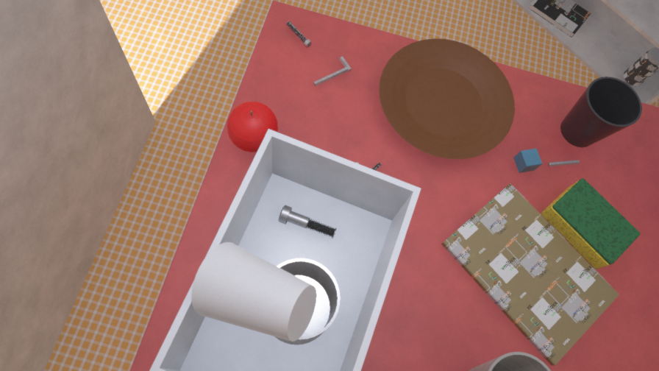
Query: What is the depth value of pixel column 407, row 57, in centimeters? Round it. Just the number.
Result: 80
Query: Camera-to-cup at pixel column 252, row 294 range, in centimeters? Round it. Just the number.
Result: 49
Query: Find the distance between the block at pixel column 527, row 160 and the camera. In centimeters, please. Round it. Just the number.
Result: 74
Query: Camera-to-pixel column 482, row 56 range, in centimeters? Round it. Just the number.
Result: 81
